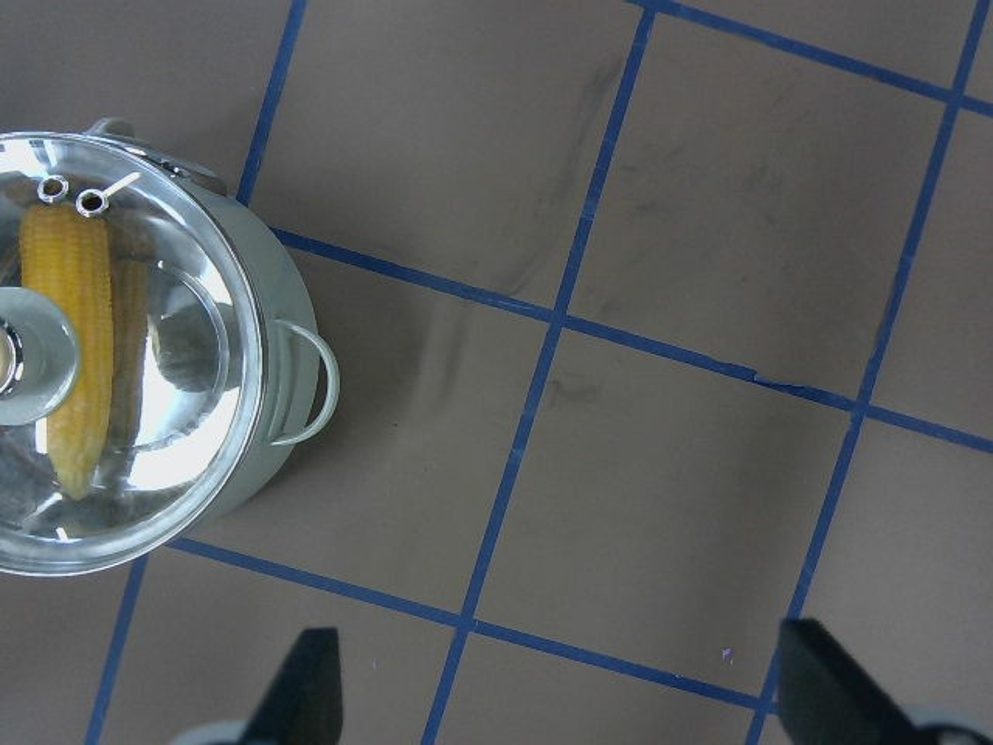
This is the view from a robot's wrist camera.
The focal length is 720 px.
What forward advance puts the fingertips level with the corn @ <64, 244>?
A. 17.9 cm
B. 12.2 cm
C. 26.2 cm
C.
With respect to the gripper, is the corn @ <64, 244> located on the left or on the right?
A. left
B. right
A.
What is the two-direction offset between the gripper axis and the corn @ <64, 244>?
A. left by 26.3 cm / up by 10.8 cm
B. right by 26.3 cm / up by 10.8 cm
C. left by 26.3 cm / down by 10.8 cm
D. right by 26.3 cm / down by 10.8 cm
A.
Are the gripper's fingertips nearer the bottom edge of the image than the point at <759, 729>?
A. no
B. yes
A.
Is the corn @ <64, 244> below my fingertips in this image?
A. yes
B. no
B.
